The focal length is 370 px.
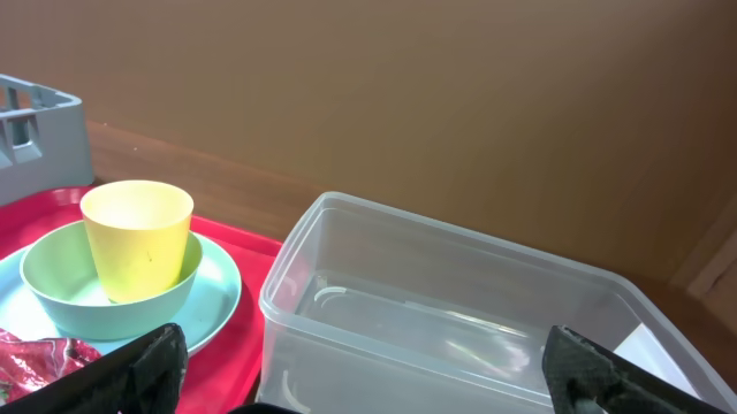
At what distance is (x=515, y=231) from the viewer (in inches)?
25.03

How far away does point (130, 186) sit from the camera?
0.302 metres

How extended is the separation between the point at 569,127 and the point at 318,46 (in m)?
0.392

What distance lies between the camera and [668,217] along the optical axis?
0.595m

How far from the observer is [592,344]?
80 millimetres

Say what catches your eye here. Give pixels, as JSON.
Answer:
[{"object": "clear tub", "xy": [461, 312]}]

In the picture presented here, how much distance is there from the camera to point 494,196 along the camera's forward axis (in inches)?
24.16

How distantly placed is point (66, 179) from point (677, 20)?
77.2cm

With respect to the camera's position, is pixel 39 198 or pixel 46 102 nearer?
pixel 39 198

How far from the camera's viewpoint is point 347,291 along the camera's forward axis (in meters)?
0.395

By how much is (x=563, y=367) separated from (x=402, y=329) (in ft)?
0.964

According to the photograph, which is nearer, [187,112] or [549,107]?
[549,107]

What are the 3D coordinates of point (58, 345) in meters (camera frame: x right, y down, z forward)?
(-0.178, 0.081, 0.215)

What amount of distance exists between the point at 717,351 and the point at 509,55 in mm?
478

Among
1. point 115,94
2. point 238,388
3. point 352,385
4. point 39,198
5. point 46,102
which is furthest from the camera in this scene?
point 115,94

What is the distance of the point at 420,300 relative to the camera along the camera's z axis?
402 mm

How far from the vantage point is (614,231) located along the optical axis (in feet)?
2.023

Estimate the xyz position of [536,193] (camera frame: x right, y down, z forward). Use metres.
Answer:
(0.277, -0.020, 0.604)
